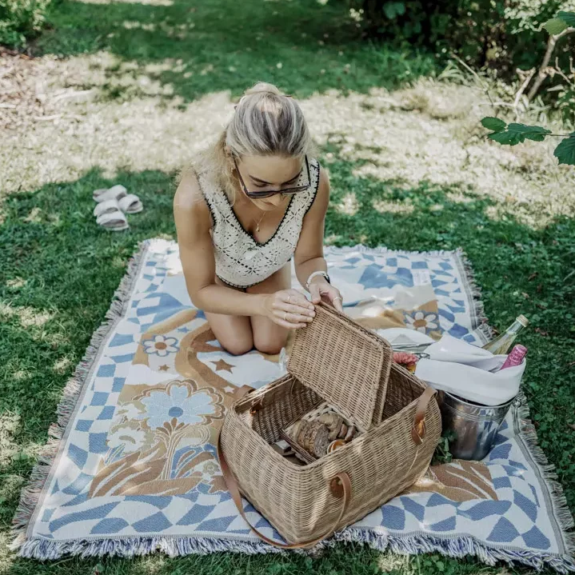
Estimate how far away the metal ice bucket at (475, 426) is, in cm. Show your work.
Edges: (438, 401), (513, 401)
Physical size ≈ 31.1 cm
Size in the image = 513 - 438 = 75 px
Focal length ≈ 630 px
Depth = focal length * physical size / size in the image = 630 * 31.1 / 75 = 261.2 cm
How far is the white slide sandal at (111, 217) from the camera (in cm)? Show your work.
Edges: (106, 200), (118, 231)
Physical size ≈ 23.0 cm
Size in the image = sqrt((118 - 106)^2 + (231 - 200)^2) = 33 px
Depth = focal length * physical size / size in the image = 630 * 23.0 / 33 = 439.1 cm
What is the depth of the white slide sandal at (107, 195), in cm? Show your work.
Edges: (92, 198), (126, 190)
Physical size ≈ 25.9 cm
Size in the image = sqrt((126 - 92)^2 + (198 - 190)^2) = 35 px
Depth = focal length * physical size / size in the image = 630 * 25.9 / 35 = 466.2 cm
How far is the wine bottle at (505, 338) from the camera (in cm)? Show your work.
Edges: (490, 352), (528, 319)
Physical size ≈ 23.0 cm
Size in the image = sqrt((528 - 490)^2 + (352 - 319)^2) = 50 px
Depth = focal length * physical size / size in the image = 630 * 23.0 / 50 = 289.8 cm
